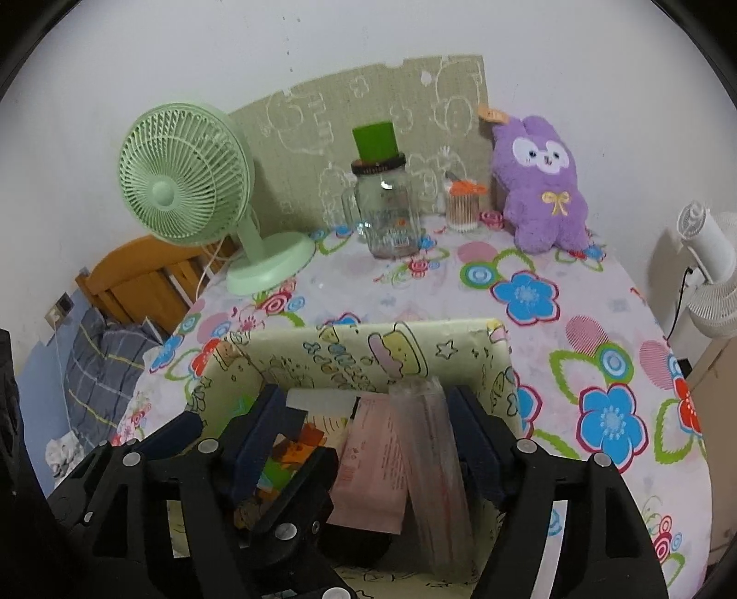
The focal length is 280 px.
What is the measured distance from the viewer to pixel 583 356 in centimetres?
21.2

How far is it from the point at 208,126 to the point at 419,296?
0.320 metres

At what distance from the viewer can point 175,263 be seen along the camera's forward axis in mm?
615

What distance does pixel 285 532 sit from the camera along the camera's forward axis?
0.062m

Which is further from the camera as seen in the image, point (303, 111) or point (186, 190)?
point (303, 111)

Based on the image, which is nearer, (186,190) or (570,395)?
(570,395)

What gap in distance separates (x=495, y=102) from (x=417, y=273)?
1.037 feet

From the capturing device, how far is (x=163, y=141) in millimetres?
216

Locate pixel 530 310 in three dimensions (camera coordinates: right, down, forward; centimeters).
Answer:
(17.6, -0.6, 26.9)

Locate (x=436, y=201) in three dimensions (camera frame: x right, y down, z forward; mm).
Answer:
(125, -203, 463)

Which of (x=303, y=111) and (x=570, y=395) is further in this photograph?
(x=303, y=111)

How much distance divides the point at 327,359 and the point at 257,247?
333mm

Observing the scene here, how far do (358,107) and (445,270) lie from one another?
29.9 centimetres

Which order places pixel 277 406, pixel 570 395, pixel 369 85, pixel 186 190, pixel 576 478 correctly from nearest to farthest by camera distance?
pixel 576 478 → pixel 277 406 → pixel 570 395 → pixel 186 190 → pixel 369 85

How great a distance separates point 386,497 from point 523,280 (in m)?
0.289

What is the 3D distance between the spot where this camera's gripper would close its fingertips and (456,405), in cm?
4.3

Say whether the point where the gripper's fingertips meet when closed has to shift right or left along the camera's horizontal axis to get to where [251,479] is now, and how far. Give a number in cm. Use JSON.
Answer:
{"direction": "left", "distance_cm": 3.7}

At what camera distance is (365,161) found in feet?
1.047

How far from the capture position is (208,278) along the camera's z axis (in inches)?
26.72

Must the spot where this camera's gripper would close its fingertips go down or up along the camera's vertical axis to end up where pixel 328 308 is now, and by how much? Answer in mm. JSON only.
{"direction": "up", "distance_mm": 46}

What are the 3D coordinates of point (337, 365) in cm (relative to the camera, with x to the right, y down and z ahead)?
(-1.9, 3.4, 19.1)

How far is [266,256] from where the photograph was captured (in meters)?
0.456

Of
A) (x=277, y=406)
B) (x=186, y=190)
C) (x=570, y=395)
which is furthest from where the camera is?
(x=186, y=190)

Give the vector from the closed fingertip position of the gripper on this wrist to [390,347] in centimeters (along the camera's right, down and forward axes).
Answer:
(1.4, -1.7, 4.3)

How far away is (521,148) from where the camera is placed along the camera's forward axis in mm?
302

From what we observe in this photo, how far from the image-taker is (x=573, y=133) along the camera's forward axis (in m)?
0.310

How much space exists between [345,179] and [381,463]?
459mm
